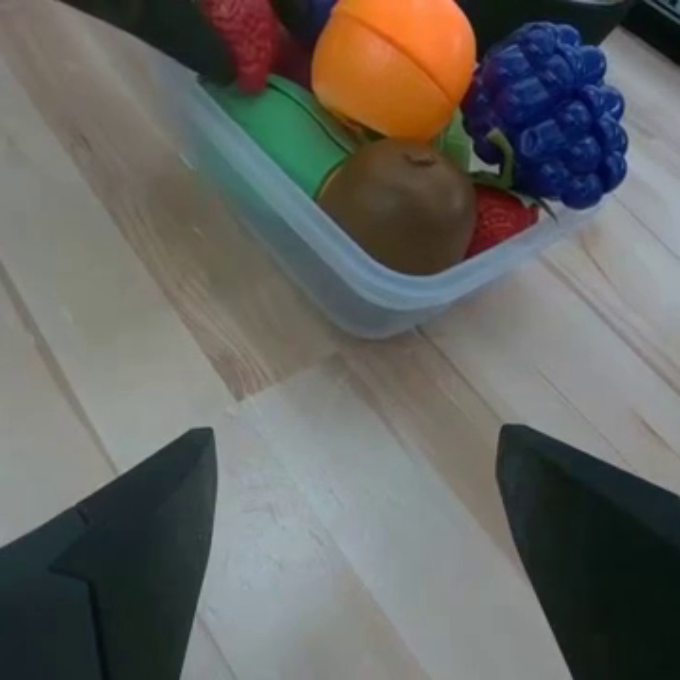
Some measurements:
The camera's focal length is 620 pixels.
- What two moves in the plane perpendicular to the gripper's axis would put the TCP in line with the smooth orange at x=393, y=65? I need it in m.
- Right by 0.018 m and up by 0.070 m
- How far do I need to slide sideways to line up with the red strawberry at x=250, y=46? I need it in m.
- Left by 0.028 m
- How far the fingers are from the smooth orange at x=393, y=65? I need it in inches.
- 5.2 in
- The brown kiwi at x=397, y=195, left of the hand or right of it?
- Right
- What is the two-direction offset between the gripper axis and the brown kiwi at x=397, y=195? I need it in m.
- Right by 0.018 m and up by 0.033 m
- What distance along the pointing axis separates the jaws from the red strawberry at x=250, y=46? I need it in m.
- 0.138 m
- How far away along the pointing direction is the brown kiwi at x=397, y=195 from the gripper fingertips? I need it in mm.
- 93 mm
